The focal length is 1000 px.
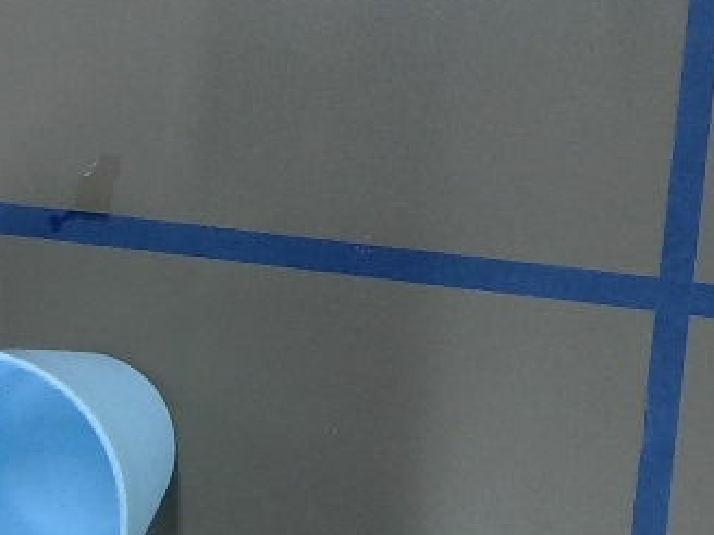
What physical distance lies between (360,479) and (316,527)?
0.065 feet

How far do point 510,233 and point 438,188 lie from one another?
26mm

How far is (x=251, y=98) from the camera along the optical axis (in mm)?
308

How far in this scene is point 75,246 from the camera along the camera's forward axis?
31.5 cm

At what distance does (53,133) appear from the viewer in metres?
0.314

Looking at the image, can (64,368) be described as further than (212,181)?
No

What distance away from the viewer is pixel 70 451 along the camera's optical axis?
0.311m

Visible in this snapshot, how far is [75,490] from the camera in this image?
311 mm

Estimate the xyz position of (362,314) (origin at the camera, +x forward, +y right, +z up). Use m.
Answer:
(0.309, 0.002, -0.014)

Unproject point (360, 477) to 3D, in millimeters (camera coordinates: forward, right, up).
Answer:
(312, 1, -63)

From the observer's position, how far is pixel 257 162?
1.014 feet

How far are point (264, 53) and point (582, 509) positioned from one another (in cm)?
16.8

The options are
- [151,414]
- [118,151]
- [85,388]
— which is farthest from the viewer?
[118,151]

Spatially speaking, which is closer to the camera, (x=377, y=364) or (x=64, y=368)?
(x=64, y=368)

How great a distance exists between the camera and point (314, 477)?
1.029 feet

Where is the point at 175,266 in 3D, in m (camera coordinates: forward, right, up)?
(0.313, -0.057, 0.000)

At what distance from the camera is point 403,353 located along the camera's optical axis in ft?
1.014

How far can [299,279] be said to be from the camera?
31.0 centimetres

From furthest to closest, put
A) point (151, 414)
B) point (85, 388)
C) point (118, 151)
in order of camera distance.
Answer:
point (118, 151) → point (151, 414) → point (85, 388)

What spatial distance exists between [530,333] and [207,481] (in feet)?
0.357

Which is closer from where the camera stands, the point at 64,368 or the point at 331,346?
the point at 64,368

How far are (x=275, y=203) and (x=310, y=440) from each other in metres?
0.073

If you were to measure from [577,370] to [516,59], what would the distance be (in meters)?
0.095
